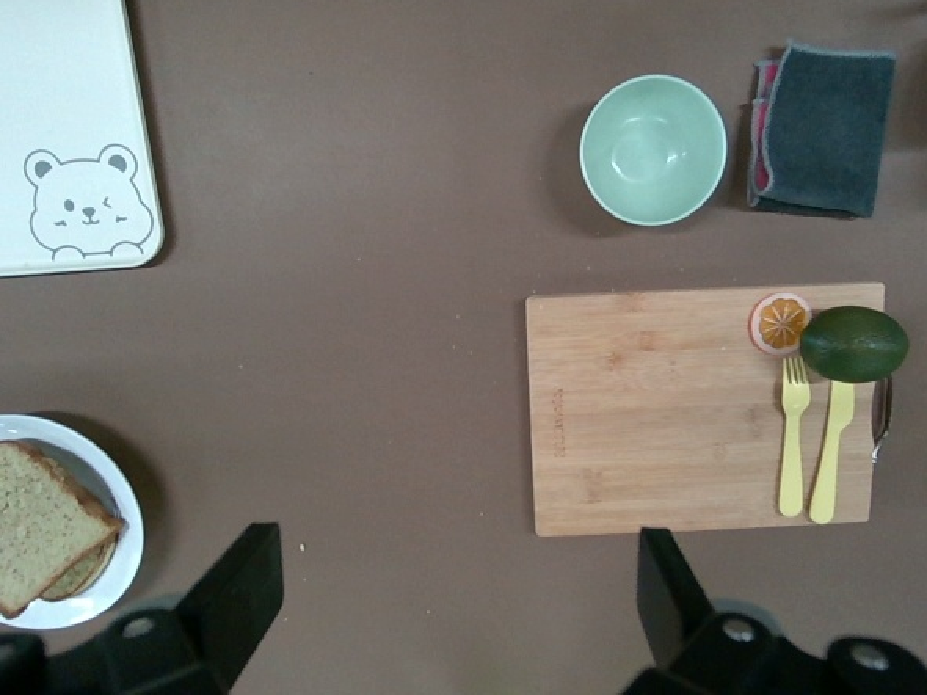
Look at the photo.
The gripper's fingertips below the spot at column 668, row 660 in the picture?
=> No.
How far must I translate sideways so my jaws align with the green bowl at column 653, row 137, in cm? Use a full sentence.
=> Measured sideways from the fingers, the position of the green bowl at column 653, row 137 is 14.2cm to the right.
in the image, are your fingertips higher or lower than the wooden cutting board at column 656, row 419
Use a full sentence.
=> The fingertips are lower in the image.
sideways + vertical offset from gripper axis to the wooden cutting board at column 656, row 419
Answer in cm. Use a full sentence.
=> To line the gripper up with the wooden cutting board at column 656, row 419 in its own frame, it should move 15.7cm to the right and 8.1cm down.
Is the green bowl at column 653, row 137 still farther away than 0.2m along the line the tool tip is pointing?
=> yes
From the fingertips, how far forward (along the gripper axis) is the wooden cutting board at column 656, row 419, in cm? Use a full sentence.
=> The wooden cutting board at column 656, row 419 lies ahead of the gripper tips, along the gripper axis, by 40.3cm.
